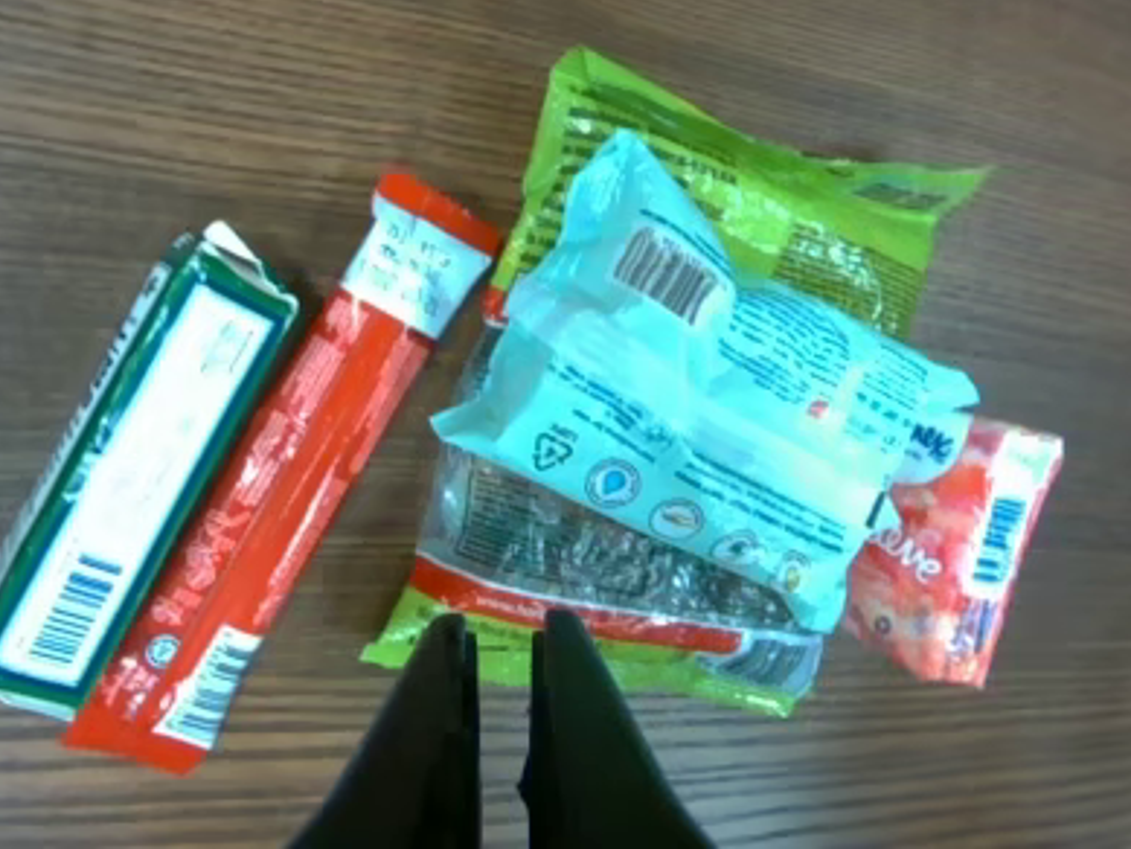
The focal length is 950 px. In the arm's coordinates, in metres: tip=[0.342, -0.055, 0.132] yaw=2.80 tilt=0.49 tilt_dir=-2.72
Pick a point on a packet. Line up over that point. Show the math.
Packet: at (937, 568)
Where the gripper would land: (295, 405)
Gap right in the image: about 0.167 m
Gap up in the image: about -0.050 m
Image right, in the arm's axes = (cos(yaw), sin(yaw)) = (cos(2.80), sin(2.80)) = (-0.942, 0.335)
Image up, in the arm's axes = (-sin(yaw), cos(yaw)) = (-0.335, -0.942)
Move = gap right * image right + gap up * image up = 0.167 * (-0.942, 0.335) + (-0.050) * (-0.335, -0.942) = (-0.141, 0.103) m
Goal = tip + move = (0.342, -0.055) + (-0.141, 0.103) = (0.201, 0.048) m
Distance to move = sqrt((-0.141)^2 + 0.103^2) = 0.175 m
Lined up to begin with (within 0.02 m)? 0.175 >= 0.02, so no
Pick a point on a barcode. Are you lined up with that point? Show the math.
Barcode: at (661, 268)
Where the gripper would land: (295, 405)
Gap right in the image: about 0.077 m
Gap up in the image: about 0.033 m
Image right, in the arm's axes = (cos(yaw), sin(yaw)) = (cos(2.80), sin(2.80)) = (-0.942, 0.335)
Image up, in the arm's axes = (-sin(yaw), cos(yaw)) = (-0.335, -0.942)
Move = gap right * image right + gap up * image up = 0.077 * (-0.942, 0.335) + 0.033 * (-0.335, -0.942) = (-0.084, -0.005) m
Goal = tip + move = (0.342, -0.055) + (-0.084, -0.005) = (0.258, -0.060) m
Distance to move = sqrt((-0.084)^2 + (-0.005)^2) = 0.084 m
Lined up (within 0.02 m)? 0.084 >= 0.02, so no
